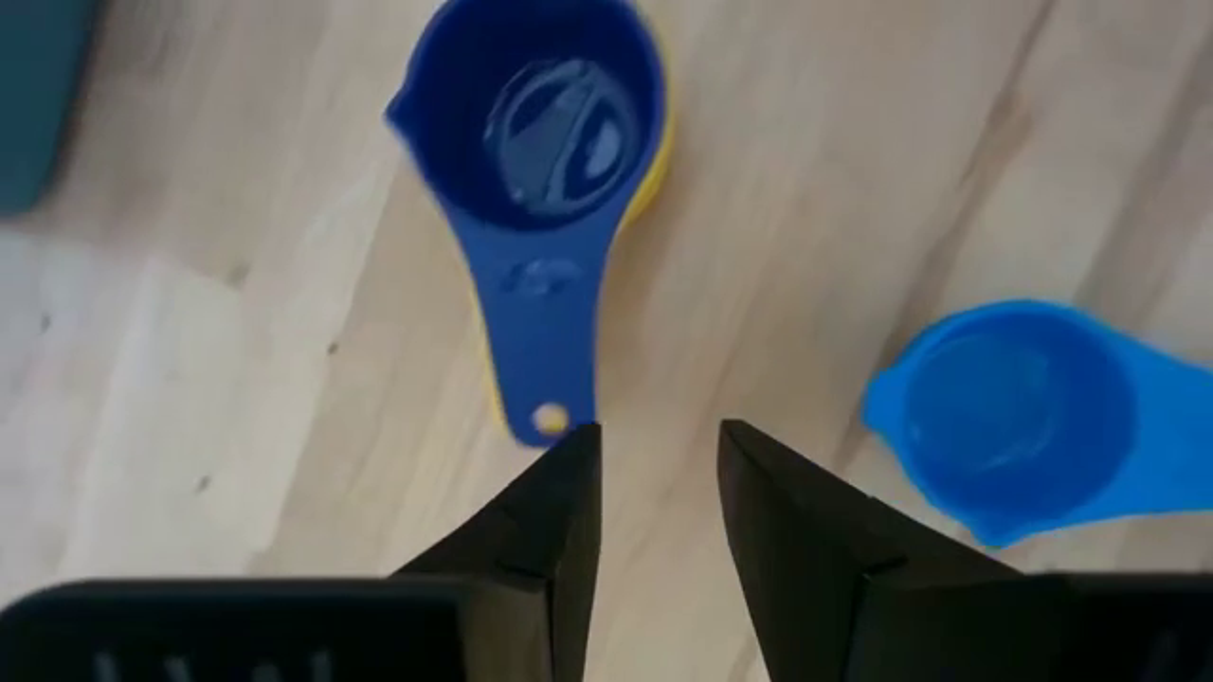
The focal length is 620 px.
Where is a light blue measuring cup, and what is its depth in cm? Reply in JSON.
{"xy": [1043, 419], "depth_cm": 18.9}
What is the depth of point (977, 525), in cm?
17.1
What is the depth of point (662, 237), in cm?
21.5
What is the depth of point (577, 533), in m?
0.074
